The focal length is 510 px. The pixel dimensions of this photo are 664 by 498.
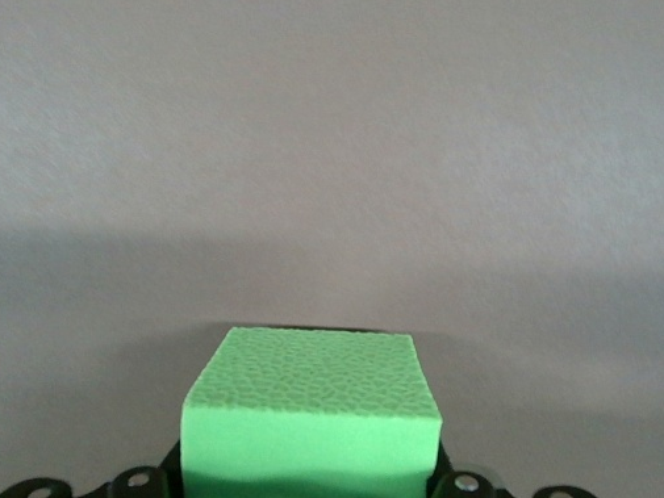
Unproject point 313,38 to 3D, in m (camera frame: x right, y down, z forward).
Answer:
(-0.006, -0.075, 0.183)

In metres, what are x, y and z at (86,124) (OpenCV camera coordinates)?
(-0.089, -0.045, 0.186)

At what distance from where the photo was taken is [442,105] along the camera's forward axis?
183mm

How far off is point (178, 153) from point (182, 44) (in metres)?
0.039

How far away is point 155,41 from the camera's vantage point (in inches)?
7.25

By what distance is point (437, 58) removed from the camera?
0.182 m

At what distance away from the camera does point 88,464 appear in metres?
0.193

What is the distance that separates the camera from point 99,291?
18.9 cm

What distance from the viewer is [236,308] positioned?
18.9 centimetres

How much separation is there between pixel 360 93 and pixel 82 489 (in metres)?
0.181

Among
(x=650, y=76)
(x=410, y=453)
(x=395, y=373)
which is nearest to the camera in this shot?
(x=410, y=453)

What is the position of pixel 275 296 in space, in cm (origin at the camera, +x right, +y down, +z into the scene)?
(-2.1, 1.7, 18.8)

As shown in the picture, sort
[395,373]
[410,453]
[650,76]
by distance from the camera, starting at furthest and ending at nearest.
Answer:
[650,76]
[395,373]
[410,453]

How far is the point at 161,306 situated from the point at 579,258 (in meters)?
0.156

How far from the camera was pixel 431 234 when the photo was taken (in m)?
0.186

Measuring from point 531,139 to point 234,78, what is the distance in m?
0.110

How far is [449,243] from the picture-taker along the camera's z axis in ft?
0.610

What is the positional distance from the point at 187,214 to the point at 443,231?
0.094 m

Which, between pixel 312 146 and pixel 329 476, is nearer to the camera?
pixel 329 476

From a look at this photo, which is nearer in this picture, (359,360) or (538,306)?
(359,360)

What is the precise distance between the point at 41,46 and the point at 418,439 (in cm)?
18.4

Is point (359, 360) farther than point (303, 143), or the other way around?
point (303, 143)

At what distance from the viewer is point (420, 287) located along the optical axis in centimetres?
18.7
